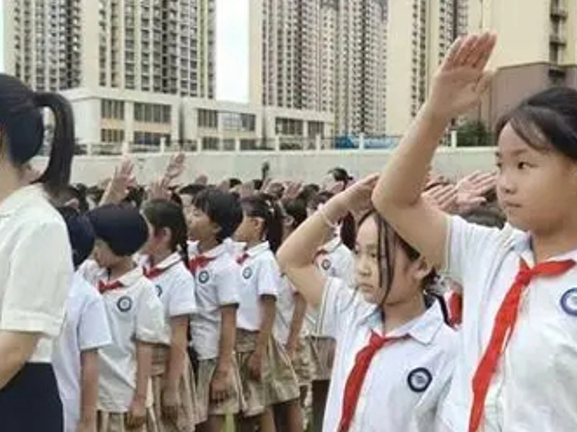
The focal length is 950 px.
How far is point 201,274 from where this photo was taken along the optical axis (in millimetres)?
4284

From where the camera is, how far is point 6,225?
7.14ft

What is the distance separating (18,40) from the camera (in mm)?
69377

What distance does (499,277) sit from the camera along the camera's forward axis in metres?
1.68

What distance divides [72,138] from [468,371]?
1176mm

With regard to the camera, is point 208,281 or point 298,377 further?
point 298,377

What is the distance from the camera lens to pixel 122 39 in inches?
2786

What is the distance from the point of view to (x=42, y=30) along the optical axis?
229 ft

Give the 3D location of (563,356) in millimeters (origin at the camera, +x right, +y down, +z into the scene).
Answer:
(438, 224, 1483)

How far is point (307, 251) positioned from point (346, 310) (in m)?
0.18

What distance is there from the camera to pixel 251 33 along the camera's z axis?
79.1 meters

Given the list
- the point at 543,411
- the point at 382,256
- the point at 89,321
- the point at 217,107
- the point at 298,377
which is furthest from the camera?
the point at 217,107

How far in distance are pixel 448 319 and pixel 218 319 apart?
204 cm

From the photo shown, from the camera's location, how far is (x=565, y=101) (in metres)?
1.59

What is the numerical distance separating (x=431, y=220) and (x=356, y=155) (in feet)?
113

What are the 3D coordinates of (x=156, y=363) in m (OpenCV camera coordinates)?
(-0.52, 0.58, 3.77)

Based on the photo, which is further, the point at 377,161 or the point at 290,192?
the point at 377,161

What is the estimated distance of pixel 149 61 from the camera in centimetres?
7222

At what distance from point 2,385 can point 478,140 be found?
121 feet

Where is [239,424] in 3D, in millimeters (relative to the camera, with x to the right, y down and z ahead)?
(-242, 1035, 4744)

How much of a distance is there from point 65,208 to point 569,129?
246cm

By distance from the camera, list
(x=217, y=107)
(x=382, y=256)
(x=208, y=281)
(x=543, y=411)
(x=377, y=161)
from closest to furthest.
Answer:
(x=543, y=411), (x=382, y=256), (x=208, y=281), (x=377, y=161), (x=217, y=107)

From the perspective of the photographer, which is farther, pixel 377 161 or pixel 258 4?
pixel 258 4
